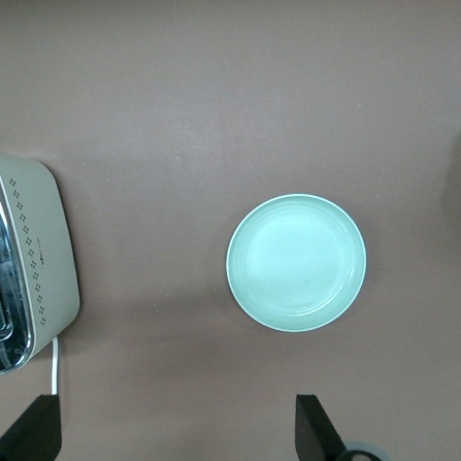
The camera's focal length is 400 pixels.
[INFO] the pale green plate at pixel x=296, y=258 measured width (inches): 7.8
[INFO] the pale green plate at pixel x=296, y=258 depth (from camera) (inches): 23.0
